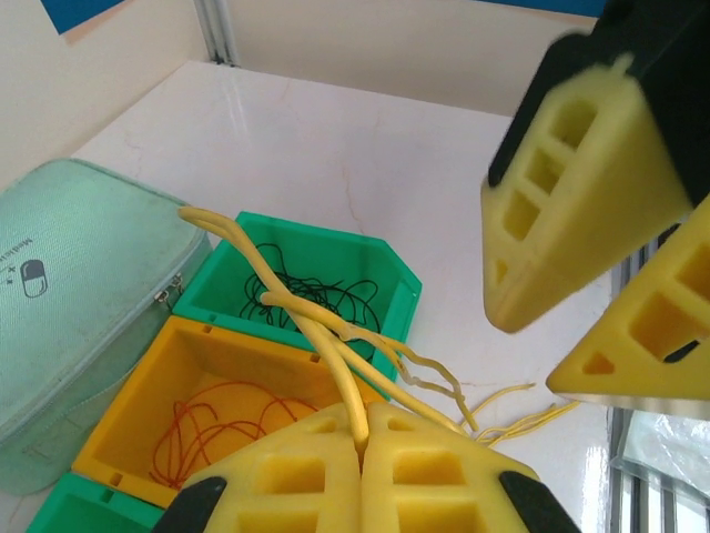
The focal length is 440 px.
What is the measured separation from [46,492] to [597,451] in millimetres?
432

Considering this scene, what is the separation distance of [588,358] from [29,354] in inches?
14.28

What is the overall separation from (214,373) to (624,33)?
374mm

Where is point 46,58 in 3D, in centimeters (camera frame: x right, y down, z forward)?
(-38.9, -26.1, 54.3)

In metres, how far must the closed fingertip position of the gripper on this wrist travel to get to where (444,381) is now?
0.307

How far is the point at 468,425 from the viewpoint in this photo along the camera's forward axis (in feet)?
1.172

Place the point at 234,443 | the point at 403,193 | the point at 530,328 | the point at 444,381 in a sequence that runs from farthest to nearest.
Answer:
the point at 403,193 > the point at 530,328 > the point at 444,381 > the point at 234,443

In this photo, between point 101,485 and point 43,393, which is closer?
point 101,485

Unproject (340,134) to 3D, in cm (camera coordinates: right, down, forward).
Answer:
(-2.2, -18.5, 61.7)

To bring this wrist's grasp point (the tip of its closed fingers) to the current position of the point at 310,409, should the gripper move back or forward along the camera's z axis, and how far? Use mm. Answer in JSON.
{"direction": "forward", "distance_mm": 272}

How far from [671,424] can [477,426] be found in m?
0.156

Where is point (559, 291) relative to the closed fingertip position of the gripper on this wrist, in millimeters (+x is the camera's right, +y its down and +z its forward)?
(52, -28, 20)

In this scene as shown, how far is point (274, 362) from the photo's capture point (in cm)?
32.7

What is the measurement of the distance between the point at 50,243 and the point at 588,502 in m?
0.484

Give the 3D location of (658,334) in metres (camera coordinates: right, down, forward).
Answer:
(0.057, 0.013, 0.081)

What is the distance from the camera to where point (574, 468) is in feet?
1.104

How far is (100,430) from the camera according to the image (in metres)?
0.284

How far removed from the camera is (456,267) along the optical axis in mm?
464

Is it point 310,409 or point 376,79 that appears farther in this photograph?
point 376,79

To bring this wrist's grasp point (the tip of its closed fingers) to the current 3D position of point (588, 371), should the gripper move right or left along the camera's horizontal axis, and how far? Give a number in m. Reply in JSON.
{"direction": "right", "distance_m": 0.046}

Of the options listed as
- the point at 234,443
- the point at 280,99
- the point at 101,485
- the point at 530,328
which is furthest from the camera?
the point at 280,99

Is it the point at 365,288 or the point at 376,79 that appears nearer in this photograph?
the point at 365,288

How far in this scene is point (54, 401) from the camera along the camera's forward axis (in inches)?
11.69

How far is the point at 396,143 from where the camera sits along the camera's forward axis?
0.602m

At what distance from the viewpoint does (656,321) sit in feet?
0.261

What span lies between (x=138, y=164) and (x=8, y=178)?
15.2 cm

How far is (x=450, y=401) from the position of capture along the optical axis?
1.223 feet
